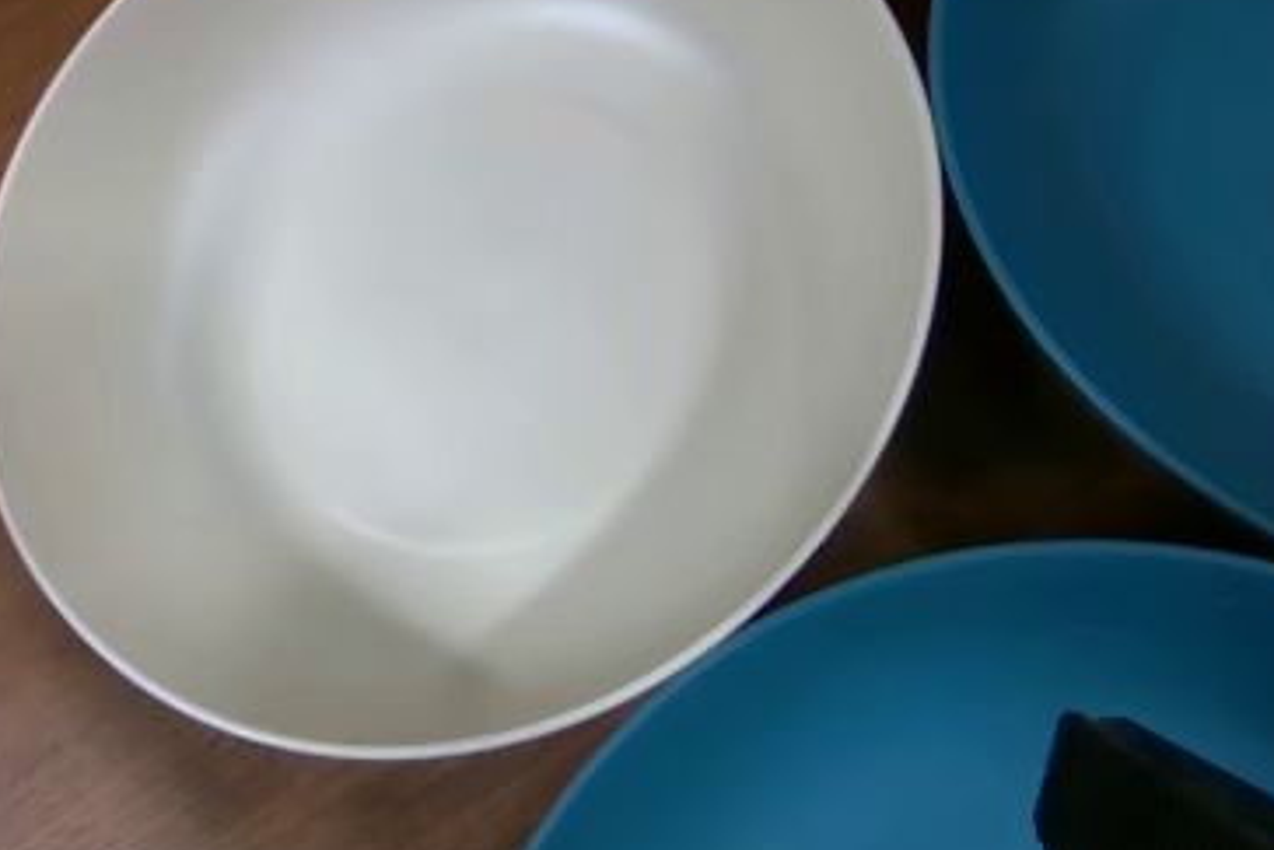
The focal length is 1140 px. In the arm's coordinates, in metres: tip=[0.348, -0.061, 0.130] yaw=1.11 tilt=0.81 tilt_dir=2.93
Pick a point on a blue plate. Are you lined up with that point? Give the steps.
Blue plate: pixel (785, 837)
Where the gripper would land if lowered straight down: (682, 765)
Error right in the picture: about 0.015 m
Error up in the picture: about -0.013 m
Picture right, in the arm's axes = (cos(yaw), sin(yaw)) = (cos(1.11), sin(1.11)) = (0.445, 0.896)
Picture up, in the arm's axes = (-sin(yaw), cos(yaw)) = (-0.896, 0.445)
Move = error right * picture right + error up * picture up = 0.015 * (0.445, 0.896) + (-0.013) * (-0.896, 0.445) = (0.018, 0.008) m
New position = tip + move = (0.348, -0.061) + (0.018, 0.008) = (0.366, -0.053) m
Distance to move = sqrt(0.018^2 + 0.008^2) = 0.01970 m
Lined up (within 0.02 m)? 0.01970 < 0.02, so yes
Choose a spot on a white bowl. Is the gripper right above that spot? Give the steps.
White bowl: pixel (463, 236)
Where the gripper would land if lowered straight down: (682, 765)
Error right in the picture: about -0.053 m
Error up in the picture: about 0.120 m
Picture right, in the arm's axes = (cos(yaw), sin(yaw)) = (cos(1.11), sin(1.11)) = (0.445, 0.896)
Picture up, in the arm's axes = (-sin(yaw), cos(yaw)) = (-0.896, 0.445)
Move = error right * picture right + error up * picture up = -0.053 * (0.445, 0.896) + 0.120 * (-0.896, 0.445) = (-0.131, 0.006) m
New position = tip + move = (0.348, -0.061) + (-0.131, 0.006) = (0.217, -0.055) m
Distance to move = sqrt((-0.131)^2 + 0.006^2) = 0.131 m
Lined up (within 0.02 m)? 0.131 >= 0.02, so no
